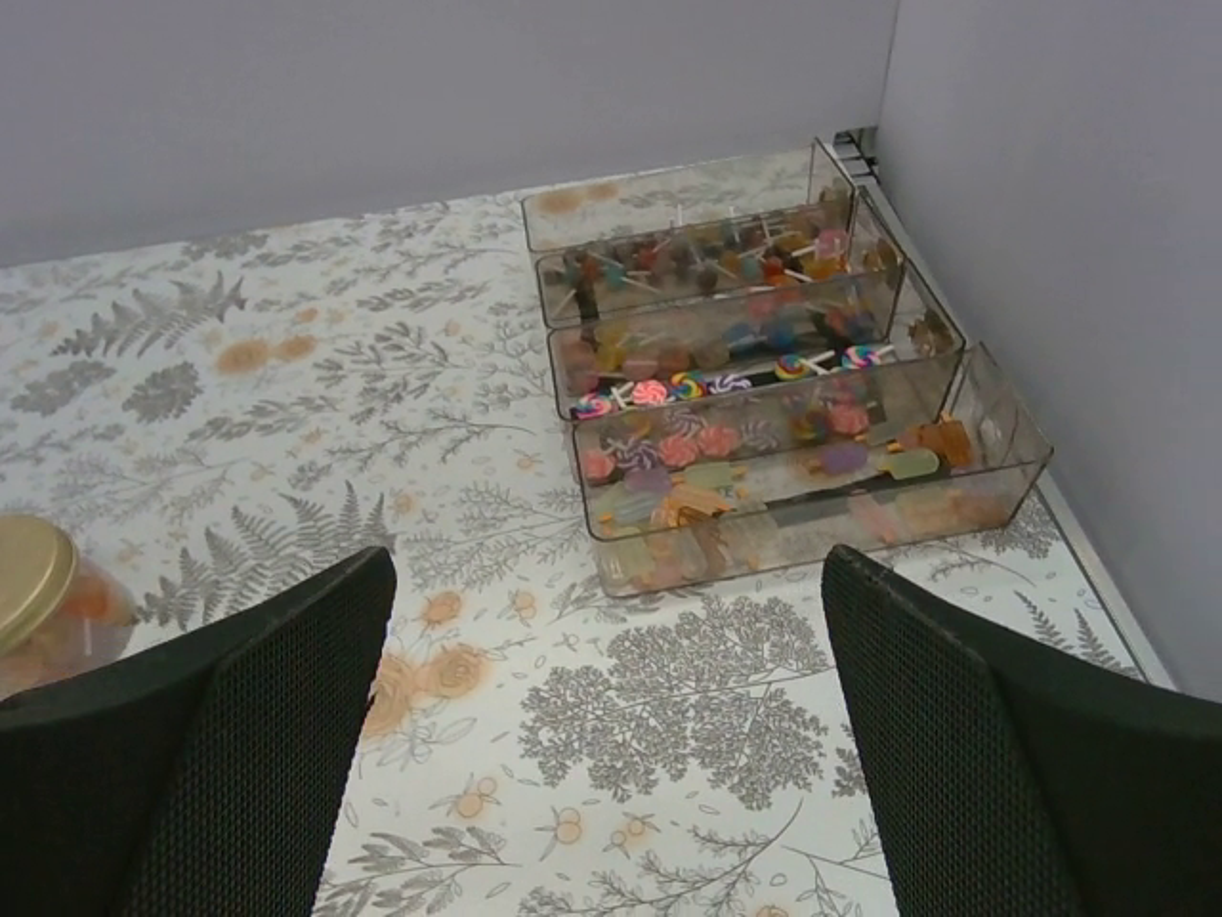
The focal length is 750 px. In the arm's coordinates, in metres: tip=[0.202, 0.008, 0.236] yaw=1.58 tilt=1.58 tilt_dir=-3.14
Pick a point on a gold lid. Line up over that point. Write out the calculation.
Gold lid: at (35, 553)
Going straight down, the gripper lands at: (667, 851)
Gap right in the image ≈ -0.308 m
Gap up in the image ≈ 0.127 m
Image right, in the arm's axes = (cos(yaw), sin(yaw)) = (cos(1.58), sin(1.58)) = (-0.009, 1.000)
Image up, in the arm's axes = (-sin(yaw), cos(yaw)) = (-1.000, -0.009)
Move = gap right × image right + gap up × image up = -0.308 × (-0.009, 1.000) + 0.127 × (-1.000, -0.009) = (-0.124, -0.309) m
Goal = tip + move = (0.202, 0.008) + (-0.124, -0.309) = (0.078, -0.301) m
Distance to move = √((-0.124)² + (-0.309)²) = 0.333 m
Already lined up (within 0.02 m)? 0.333 ≥ 0.02, so no
